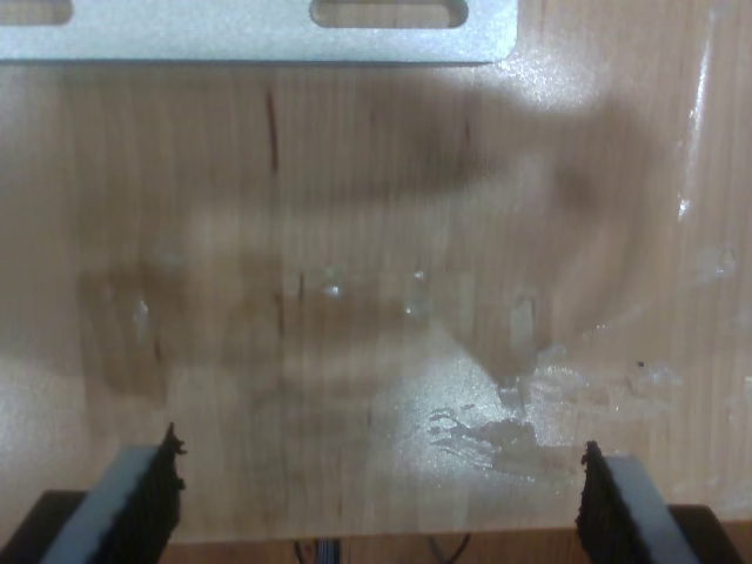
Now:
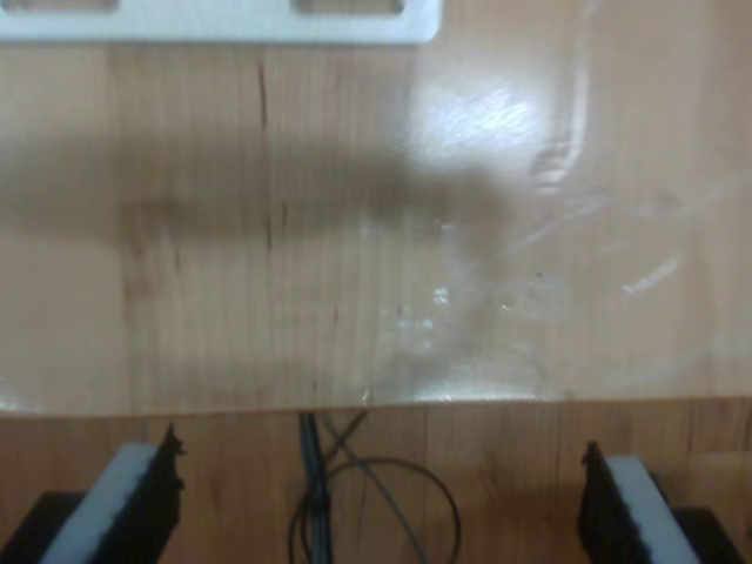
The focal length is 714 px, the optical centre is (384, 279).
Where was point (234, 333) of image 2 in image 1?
[233, 442]
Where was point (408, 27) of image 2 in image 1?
[474, 38]
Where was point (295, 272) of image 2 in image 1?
[315, 362]
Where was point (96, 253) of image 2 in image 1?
[48, 341]
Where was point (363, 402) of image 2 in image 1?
[403, 529]
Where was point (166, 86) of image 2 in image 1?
[140, 118]
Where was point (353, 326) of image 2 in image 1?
[391, 431]
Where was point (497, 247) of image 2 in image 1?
[585, 328]
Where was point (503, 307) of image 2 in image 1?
[590, 407]
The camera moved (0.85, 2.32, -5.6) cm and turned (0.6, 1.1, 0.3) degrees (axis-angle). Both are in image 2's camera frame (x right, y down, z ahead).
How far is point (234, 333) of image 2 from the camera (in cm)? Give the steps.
Same point in image 1: (233, 442)
Lens distortion: small
Without the rotation = (233, 442) rotated by (-0.6, -1.1, -0.3) degrees = (219, 451)
Shift in y = 451 − 333 = 118 px
Pixels from centre = 451 − 279 = 172 px
Depth = (focal length × move down − pixels from centre × move ahead) / shift = (714 × 2.32 − 172 × (-5.6)) / 118 = (1656.48 − (-963.2)) / 118 = 2619.68 / 118 = 22.2 cm
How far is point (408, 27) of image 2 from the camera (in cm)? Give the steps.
Same point in image 1: (474, 38)
Lens distortion: small
Without the rotation = (474, 38) rotated by (-0.6, -1.1, -0.3) degrees = (459, 46)
Shift in x = 459 − 408 = 51 px
Pixels from centre = 459 − 384 = 75 px
Depth = (focal length × move right − pixels from centre × move ahead) / shift = (714 × 0.85 − 75 × (-5.6)) / 51 = (606.9 − (-420)) / 51 = 1026.9 / 51 = 20.1 cm
